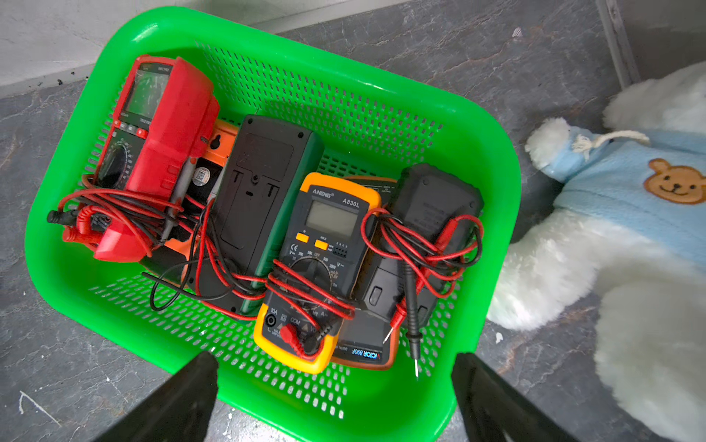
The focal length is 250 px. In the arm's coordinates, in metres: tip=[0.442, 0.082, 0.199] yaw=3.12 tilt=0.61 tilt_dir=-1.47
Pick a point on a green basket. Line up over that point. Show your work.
Green basket: at (402, 397)
Spot straight below the gripper: (351, 313)
Error right in the image ≈ 0.040 m
Error up in the image ≈ -0.065 m
Image right, in the arm's axes = (cos(yaw), sin(yaw)) = (cos(3.12), sin(3.12)) = (-1.000, 0.022)
Image up, in the arm's axes = (-sin(yaw), cos(yaw)) = (-0.022, -1.000)
Move = error right × image right + error up × image up = 0.040 × (-1.000, 0.022) + (-0.065) × (-0.022, -1.000) = (-0.039, 0.066) m
Goal = tip + move = (0.442, 0.082) + (-0.039, 0.066) = (0.403, 0.148) m
Length of the move = √((-0.039)² + 0.066²) = 0.077 m
Lined up already (within 0.02 m)? 0.077 ≥ 0.02, so no
